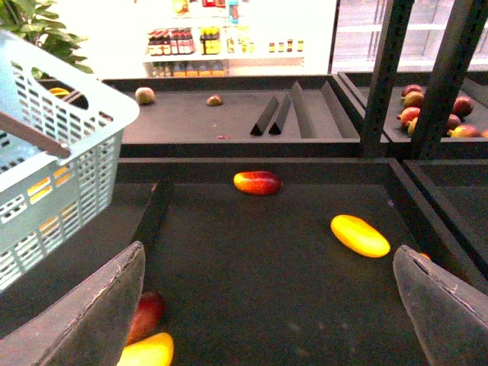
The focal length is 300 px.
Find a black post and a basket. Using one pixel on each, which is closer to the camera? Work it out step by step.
Black post: at (468, 17), depth: about 62.1 cm
Basket: at (51, 194), depth: about 36.4 cm
Compare the depths: 36.4 < 62.1
Answer: basket
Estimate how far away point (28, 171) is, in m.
0.31
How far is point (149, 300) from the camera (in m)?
0.50
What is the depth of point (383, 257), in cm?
62.0
